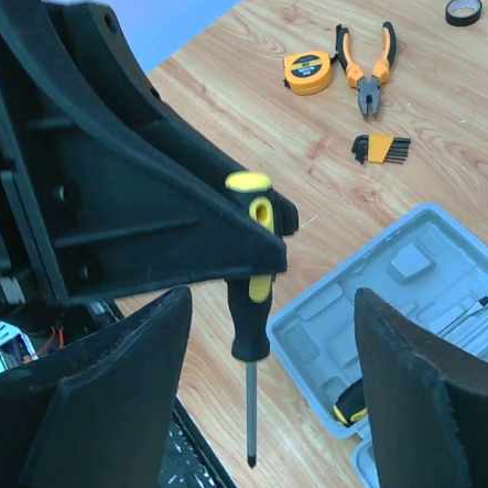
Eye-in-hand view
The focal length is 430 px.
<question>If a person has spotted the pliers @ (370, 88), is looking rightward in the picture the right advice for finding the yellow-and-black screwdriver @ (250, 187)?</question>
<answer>no</answer>
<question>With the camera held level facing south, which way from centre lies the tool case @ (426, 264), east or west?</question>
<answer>west</answer>
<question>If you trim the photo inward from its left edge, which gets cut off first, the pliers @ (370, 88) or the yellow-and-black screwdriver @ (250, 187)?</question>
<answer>the yellow-and-black screwdriver</answer>
